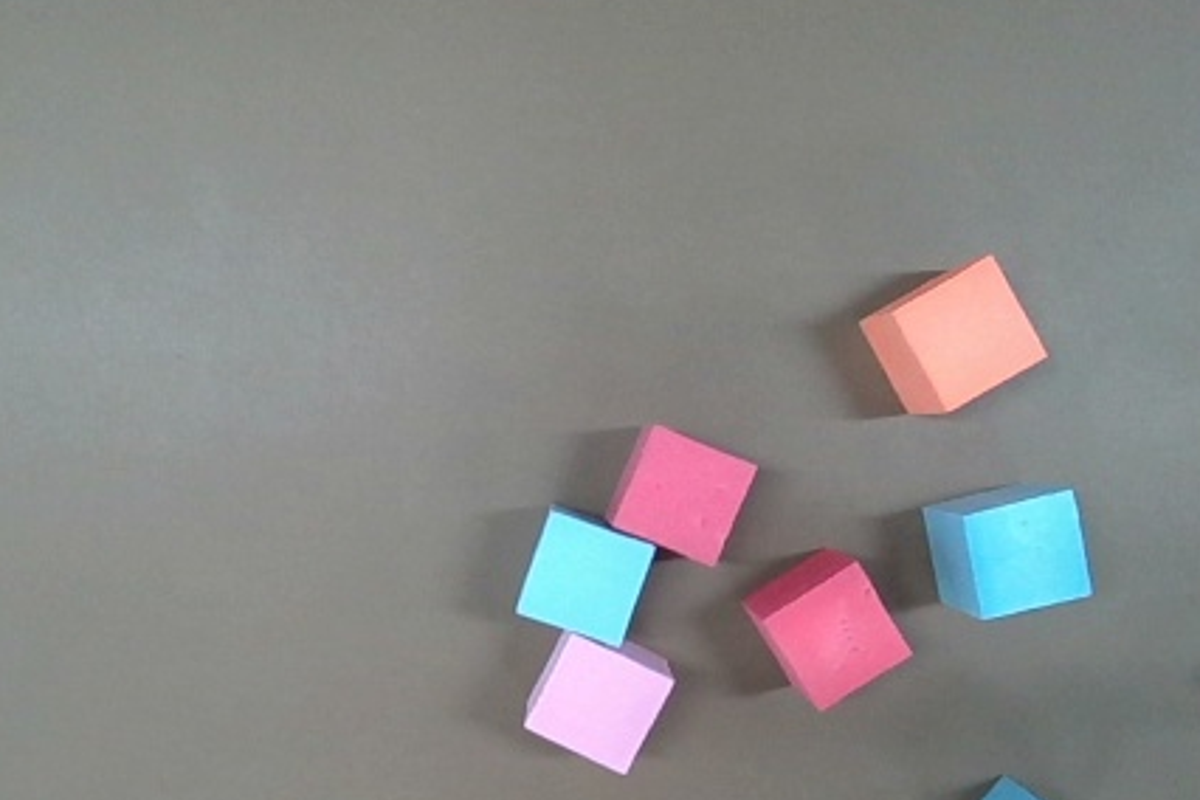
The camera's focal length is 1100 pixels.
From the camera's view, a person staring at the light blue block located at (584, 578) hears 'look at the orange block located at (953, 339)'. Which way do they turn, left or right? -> right
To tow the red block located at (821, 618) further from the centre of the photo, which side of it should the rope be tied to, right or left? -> right
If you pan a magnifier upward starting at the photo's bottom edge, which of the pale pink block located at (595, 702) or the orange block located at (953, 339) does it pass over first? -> the pale pink block
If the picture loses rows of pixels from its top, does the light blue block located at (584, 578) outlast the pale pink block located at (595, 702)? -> no
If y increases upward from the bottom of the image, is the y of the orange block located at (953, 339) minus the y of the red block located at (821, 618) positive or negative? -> positive
